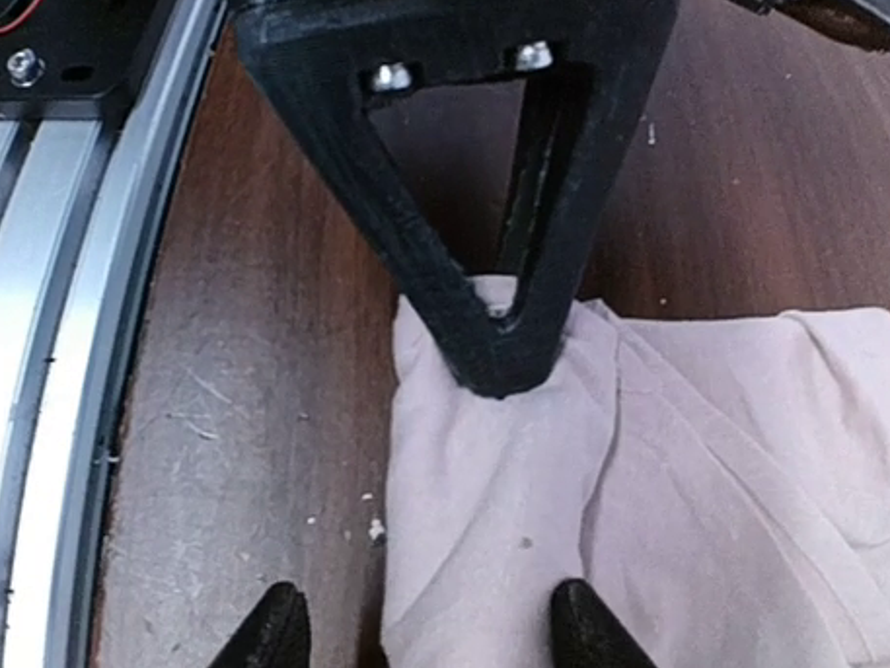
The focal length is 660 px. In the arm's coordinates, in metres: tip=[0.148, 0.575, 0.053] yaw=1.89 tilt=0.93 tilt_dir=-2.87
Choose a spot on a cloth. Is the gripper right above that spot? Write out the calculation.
Cloth: at (748, 485)
Going straight down, the gripper lands at: (426, 614)
Gap right in the picture ~ 0.072 m
Gap up in the picture ~ 0.020 m
Picture right, in the arm's axes = (cos(yaw), sin(yaw)) = (cos(1.89), sin(1.89)) = (-0.314, 0.949)
Picture up, in the arm's axes = (-sin(yaw), cos(yaw)) = (-0.949, -0.314)
Move = gap right * picture right + gap up * picture up = 0.072 * (-0.314, 0.949) + 0.020 * (-0.949, -0.314) = (-0.042, 0.062) m
New position = tip + move = (0.148, 0.575) + (-0.042, 0.062) = (0.106, 0.637) m
Length of the move = sqrt((-0.042)**2 + 0.062**2) = 0.075 m
Lined up (within 0.02 m)? 0.075 >= 0.02, so no
